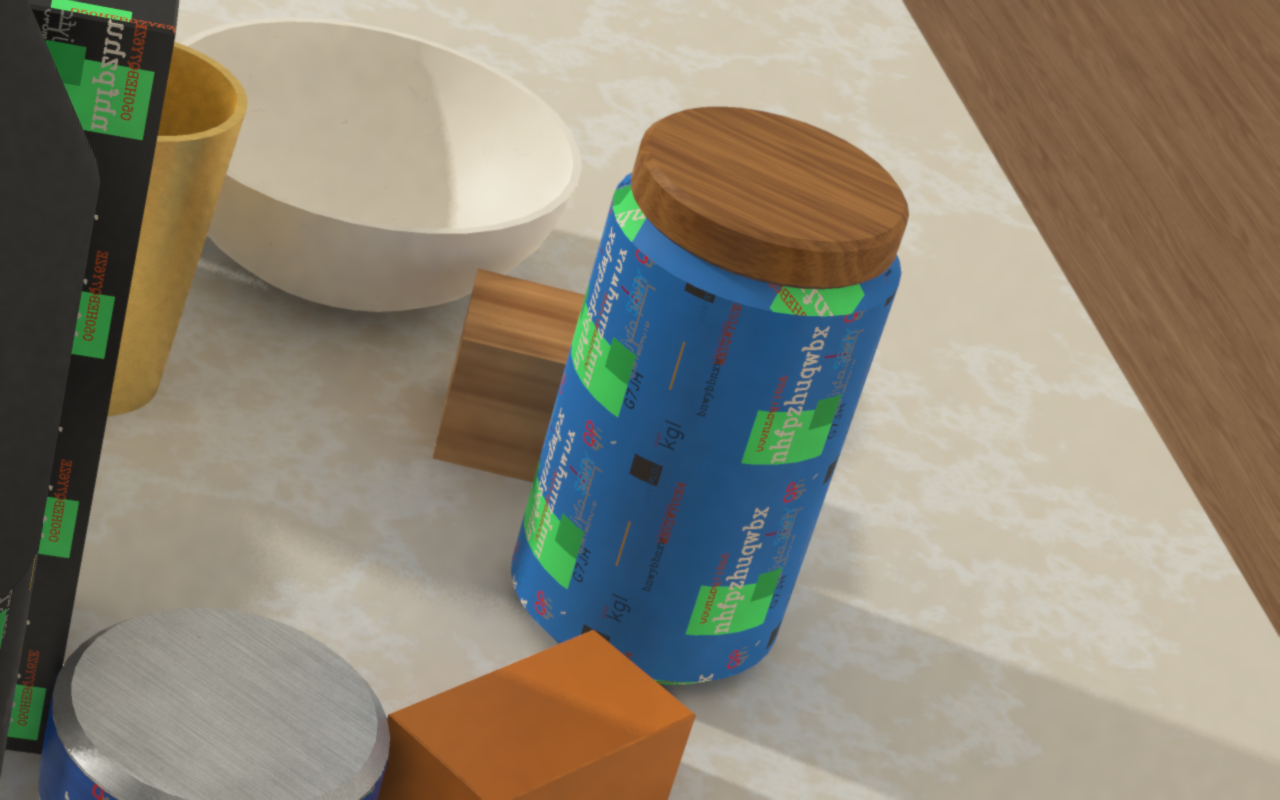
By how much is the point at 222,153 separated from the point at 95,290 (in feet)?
0.574

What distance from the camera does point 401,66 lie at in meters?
1.001

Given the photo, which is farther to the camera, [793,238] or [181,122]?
[181,122]

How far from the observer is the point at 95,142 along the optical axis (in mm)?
623

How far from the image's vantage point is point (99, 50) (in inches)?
24.03

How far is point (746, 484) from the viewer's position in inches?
30.13

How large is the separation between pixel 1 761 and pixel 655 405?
0.807 ft

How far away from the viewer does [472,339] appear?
854mm

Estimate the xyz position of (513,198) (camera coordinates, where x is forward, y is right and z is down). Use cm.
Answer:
(97.9, -4.4, -7.1)

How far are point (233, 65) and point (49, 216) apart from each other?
506mm

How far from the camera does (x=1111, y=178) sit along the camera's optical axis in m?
2.678

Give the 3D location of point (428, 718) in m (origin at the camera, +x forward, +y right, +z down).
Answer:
(0.719, -0.055, 0.082)

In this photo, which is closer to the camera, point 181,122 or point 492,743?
point 492,743

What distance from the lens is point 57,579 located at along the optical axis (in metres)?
0.687

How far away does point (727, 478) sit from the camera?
30.04 inches

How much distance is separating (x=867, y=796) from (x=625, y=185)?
0.609 ft

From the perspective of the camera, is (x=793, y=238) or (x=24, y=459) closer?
(x=24, y=459)
